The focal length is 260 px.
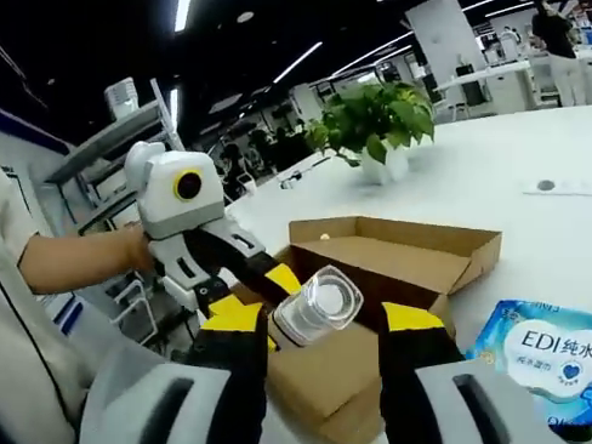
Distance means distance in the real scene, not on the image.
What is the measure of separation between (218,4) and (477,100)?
4494 millimetres

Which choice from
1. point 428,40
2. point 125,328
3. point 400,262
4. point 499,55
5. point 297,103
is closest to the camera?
point 400,262

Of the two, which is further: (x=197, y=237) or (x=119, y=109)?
(x=119, y=109)

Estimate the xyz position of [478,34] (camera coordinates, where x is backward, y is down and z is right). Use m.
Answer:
(-3.553, -4.269, 4.164)

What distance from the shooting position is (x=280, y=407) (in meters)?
0.25

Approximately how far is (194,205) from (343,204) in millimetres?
566

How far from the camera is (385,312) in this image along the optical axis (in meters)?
0.10

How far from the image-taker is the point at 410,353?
7.0 cm

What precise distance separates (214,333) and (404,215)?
1.616 feet

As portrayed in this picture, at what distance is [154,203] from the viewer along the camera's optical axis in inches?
7.17

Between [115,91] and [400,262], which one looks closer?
[400,262]

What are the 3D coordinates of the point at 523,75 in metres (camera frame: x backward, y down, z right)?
(-1.671, -1.614, 2.587)

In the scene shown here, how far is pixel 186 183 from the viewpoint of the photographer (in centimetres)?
19.0

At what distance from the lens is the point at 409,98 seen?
568 millimetres

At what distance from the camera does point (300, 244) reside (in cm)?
43.0

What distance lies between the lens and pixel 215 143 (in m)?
5.96

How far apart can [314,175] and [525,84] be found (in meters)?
2.90

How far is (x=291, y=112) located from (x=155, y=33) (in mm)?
4089

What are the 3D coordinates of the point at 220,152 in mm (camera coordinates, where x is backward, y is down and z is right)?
(-5818, -1635, -1852)

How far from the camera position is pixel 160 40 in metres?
2.26

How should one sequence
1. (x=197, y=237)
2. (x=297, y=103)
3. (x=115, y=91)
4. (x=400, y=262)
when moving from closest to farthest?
1. (x=197, y=237)
2. (x=400, y=262)
3. (x=115, y=91)
4. (x=297, y=103)

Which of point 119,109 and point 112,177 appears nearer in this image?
point 119,109

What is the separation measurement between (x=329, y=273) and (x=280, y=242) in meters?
0.60
